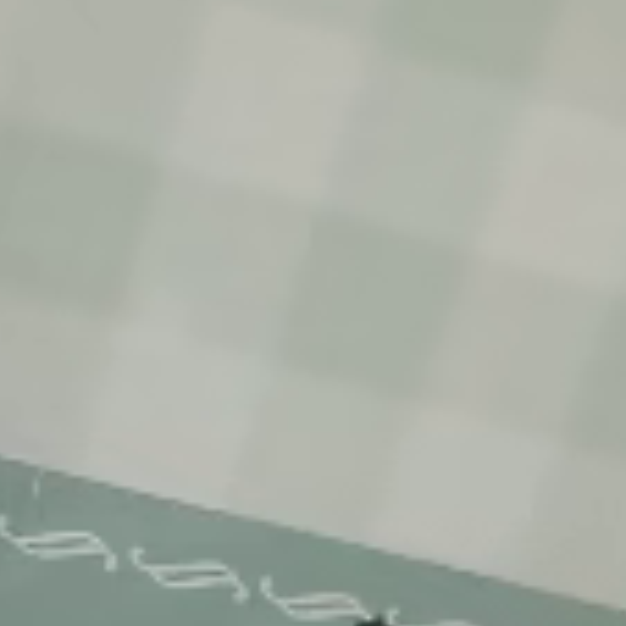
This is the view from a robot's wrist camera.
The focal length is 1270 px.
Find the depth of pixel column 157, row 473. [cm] The z-distance from the camera to pixel column 157, row 473 is 32.7cm.
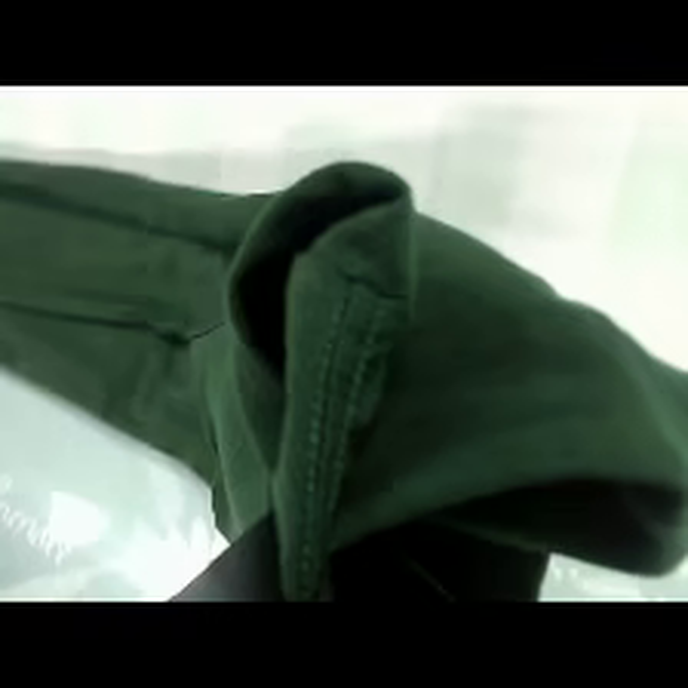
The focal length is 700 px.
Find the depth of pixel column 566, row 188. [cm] The z-distance from the camera to pixel column 566, row 188 is 28.0cm.
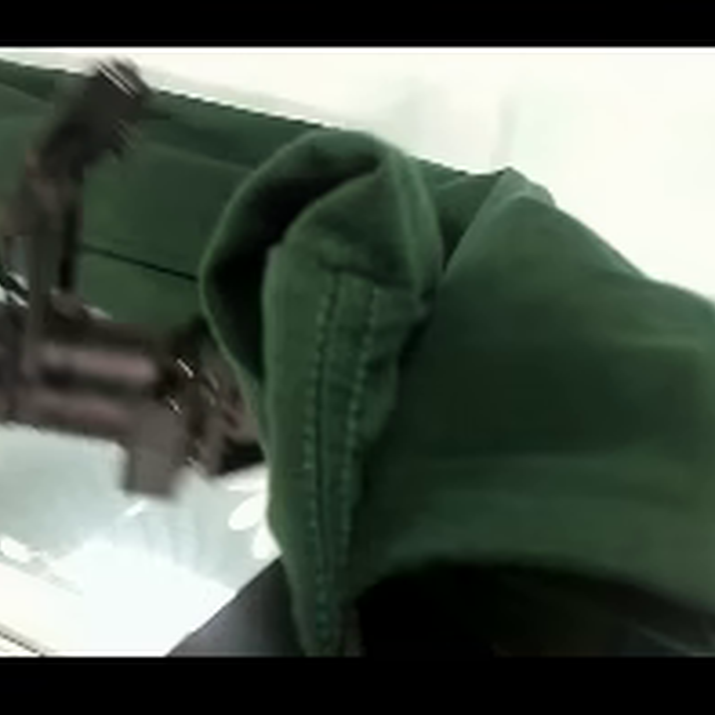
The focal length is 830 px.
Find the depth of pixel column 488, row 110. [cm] The z-distance from the camera to pixel column 488, row 110 is 39.6cm.
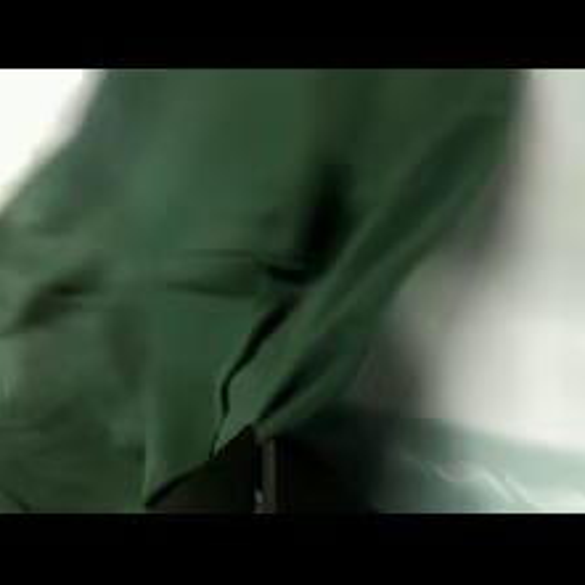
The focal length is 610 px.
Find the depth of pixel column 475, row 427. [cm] The z-distance from the camera to pixel column 475, row 427 is 22.5cm.
